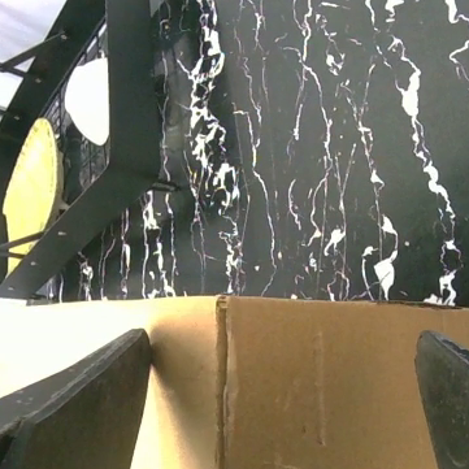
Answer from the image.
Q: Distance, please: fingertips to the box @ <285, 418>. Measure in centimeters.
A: 2.4 cm.
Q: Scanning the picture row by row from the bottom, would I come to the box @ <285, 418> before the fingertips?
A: Yes.
